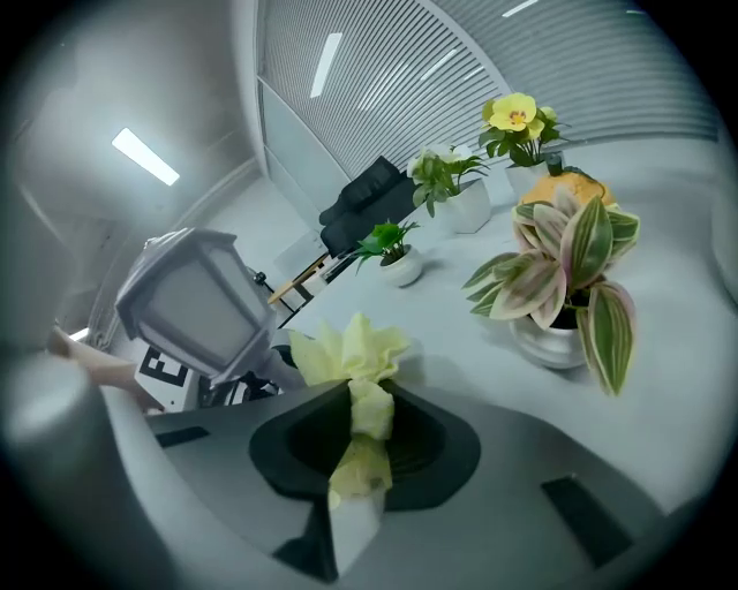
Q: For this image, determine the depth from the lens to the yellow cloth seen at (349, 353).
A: 0.10 m
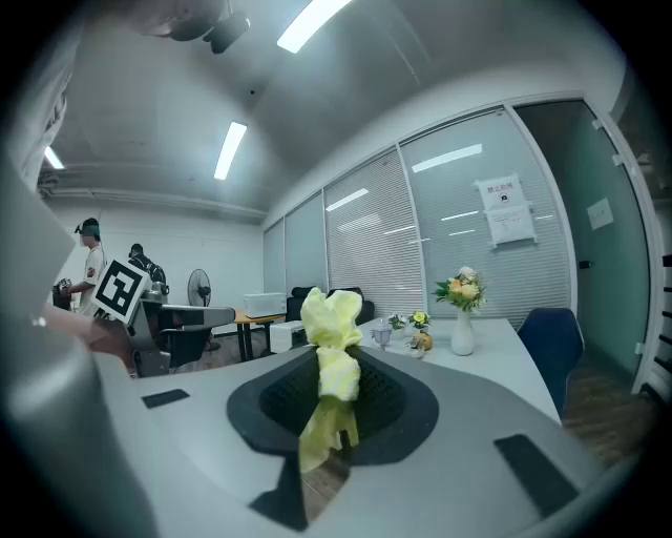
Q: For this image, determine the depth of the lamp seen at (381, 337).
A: 0.54 m
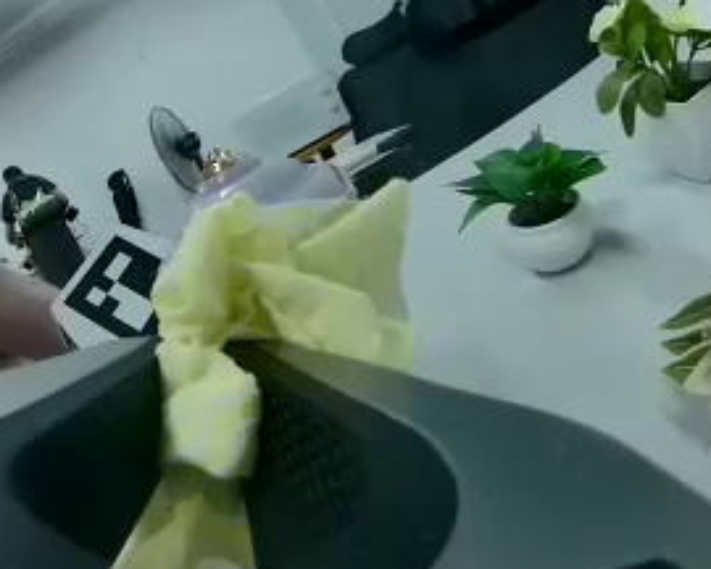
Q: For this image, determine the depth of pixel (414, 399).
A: 0.09 m
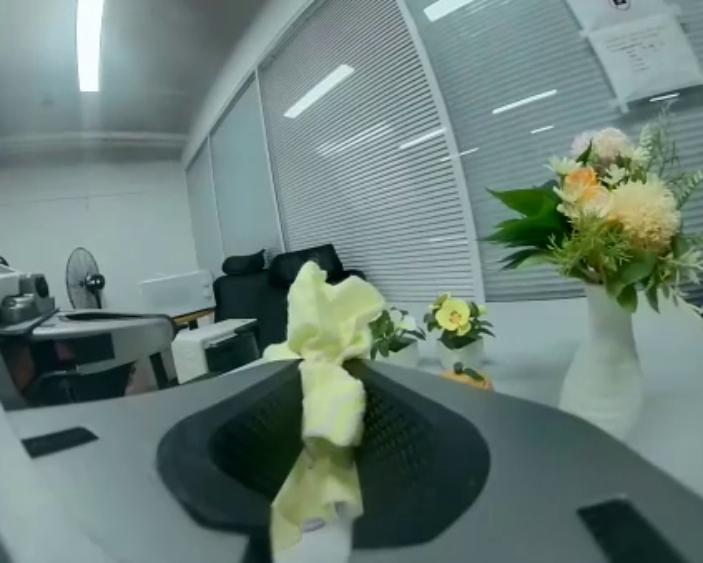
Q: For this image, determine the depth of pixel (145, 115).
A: 1.99 m
